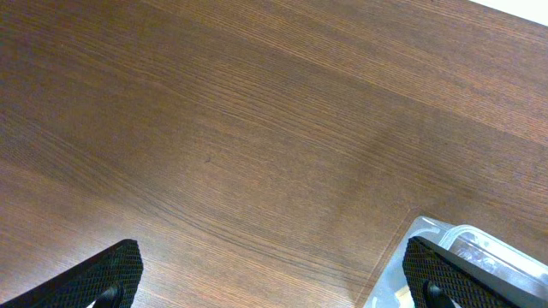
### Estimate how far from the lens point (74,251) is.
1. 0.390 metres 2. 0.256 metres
1. 0.390 metres

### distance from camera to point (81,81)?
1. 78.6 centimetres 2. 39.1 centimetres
2. 39.1 centimetres

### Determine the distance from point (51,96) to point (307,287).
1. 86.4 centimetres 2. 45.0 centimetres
2. 45.0 centimetres

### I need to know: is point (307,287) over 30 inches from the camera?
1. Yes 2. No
2. No

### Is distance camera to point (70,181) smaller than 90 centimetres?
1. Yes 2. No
1. Yes

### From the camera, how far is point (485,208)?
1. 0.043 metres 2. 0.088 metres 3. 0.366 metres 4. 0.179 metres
3. 0.366 metres

